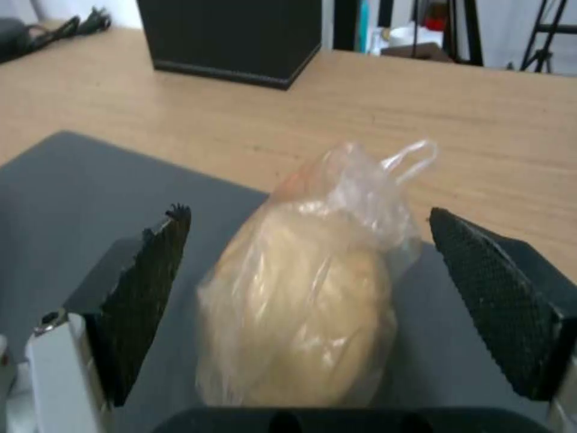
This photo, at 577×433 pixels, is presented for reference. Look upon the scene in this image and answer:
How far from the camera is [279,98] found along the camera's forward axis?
0.310 meters

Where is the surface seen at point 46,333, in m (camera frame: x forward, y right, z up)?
(0.066, -0.055, -0.020)

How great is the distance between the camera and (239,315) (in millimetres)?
102

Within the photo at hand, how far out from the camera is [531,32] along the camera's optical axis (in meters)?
2.043

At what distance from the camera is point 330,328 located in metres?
0.094

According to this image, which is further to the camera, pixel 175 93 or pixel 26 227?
pixel 175 93

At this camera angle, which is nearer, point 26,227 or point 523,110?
point 26,227

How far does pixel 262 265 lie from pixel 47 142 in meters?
0.291

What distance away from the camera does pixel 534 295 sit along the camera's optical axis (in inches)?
2.83

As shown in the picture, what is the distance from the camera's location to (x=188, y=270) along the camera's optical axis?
0.173m

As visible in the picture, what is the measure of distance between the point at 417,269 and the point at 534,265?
0.277ft

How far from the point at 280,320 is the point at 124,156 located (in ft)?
0.727

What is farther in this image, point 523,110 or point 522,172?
point 523,110

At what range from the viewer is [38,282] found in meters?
0.175

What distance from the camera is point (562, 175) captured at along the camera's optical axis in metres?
0.208

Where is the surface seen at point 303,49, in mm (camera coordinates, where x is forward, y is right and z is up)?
(349, 17, 150)

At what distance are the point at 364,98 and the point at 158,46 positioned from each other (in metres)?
0.265

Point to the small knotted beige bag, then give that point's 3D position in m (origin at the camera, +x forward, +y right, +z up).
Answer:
[306,301], at (0.095, 0.006, -0.021)
